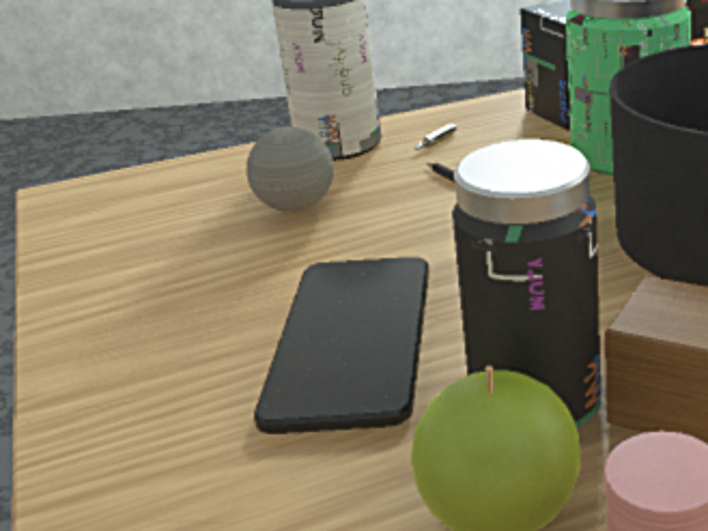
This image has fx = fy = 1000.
### How far is the can @ (328,65) from pixel (130,248)?
Just about 18.5 cm.

### Depth reading at the cube @ (676,360)?
I'd say 40.7 cm.

### What's the distance from my viewpoint to the can @ (328,65)?
I'd say 72.2 cm.

### Give me the direct distance from the cube @ (676,360) to pixel (390,362).
Estimated: 14.9 cm.

### camera distance: pixel (130,248) less than pixel (390,362)? Yes or no?
No.

### What depth does the camera see pixel (379,304) at?
It's about 55.2 cm away.

### How distant is pixel (379,304) from pixel (590,138)?
My estimate is 21.6 cm.

### Identify the one closer to the camera: pixel (590,138) or pixel (328,308).
Pixel (328,308) sits closer.

